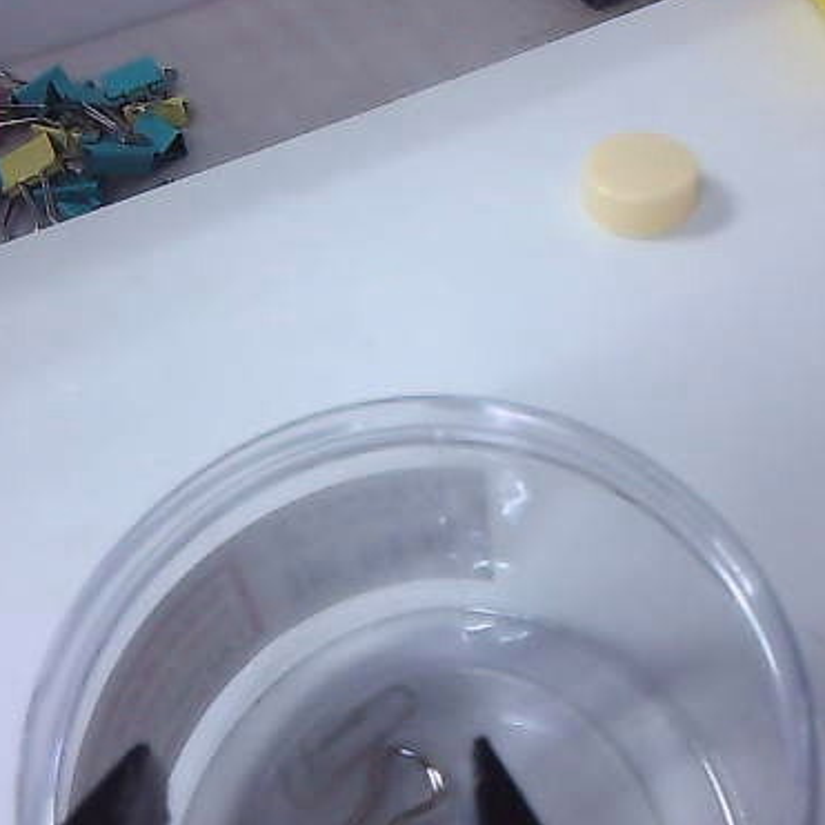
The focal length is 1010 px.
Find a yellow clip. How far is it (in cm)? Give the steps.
Position in the image: (34, 158)
Edge pixels: (1, 171), (52, 149)
Span in the image = sqrt((52 - 1)^2 + (171 - 149)^2) = 56 px
Physical span: about 2.4 cm
Depth = focal length * physical span / span in the image = 1010 * 2.4 / 56 = 43.3 cm
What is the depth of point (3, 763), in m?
0.196
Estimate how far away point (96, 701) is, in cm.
15.0
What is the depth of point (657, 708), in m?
0.189
